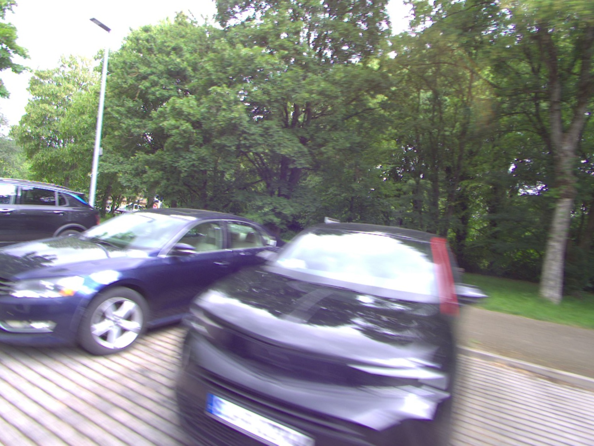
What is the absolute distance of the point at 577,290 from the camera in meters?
14.7

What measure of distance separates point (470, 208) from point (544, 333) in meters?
27.0

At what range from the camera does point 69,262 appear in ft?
10.9

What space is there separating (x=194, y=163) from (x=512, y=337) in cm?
1154

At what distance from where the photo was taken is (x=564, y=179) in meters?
10.6

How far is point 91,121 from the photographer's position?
85.0ft

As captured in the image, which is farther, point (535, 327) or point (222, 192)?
point (222, 192)

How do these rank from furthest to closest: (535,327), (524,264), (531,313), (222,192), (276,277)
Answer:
1. (524,264)
2. (222,192)
3. (531,313)
4. (535,327)
5. (276,277)

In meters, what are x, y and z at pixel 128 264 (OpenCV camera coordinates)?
(-1.72, 0.40, 3.64)

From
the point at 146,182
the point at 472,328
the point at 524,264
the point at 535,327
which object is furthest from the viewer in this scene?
the point at 524,264

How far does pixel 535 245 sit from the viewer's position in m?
16.2

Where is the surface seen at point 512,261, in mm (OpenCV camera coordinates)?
(15767, 2707, 27734)

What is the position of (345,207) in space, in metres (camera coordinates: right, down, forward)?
(3.15, -0.95, 24.47)

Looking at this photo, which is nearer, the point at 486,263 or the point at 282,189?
the point at 282,189

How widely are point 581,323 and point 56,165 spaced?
47532mm

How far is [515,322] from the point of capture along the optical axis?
7.02 m

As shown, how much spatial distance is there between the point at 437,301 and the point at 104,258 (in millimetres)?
2993

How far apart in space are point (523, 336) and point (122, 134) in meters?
17.6

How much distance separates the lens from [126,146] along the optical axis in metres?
19.0

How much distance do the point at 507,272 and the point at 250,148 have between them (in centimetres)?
2531

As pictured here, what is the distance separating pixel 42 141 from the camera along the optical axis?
3480cm

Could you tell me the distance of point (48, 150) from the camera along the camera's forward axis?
35362mm

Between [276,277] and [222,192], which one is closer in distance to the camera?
[276,277]
